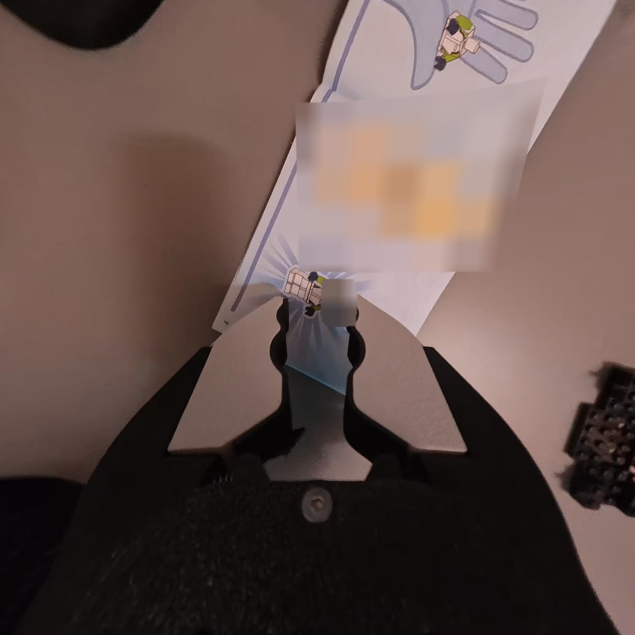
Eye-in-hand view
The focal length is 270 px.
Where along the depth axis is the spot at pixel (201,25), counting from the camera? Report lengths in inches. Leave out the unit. 5.2
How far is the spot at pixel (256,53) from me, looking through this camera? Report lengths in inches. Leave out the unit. 5.2
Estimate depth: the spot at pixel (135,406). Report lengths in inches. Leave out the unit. 6.4
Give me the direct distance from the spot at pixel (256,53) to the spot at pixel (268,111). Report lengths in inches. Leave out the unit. 1.0
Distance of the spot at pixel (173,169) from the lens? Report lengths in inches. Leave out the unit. 5.6
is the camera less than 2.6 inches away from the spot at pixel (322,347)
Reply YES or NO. NO.
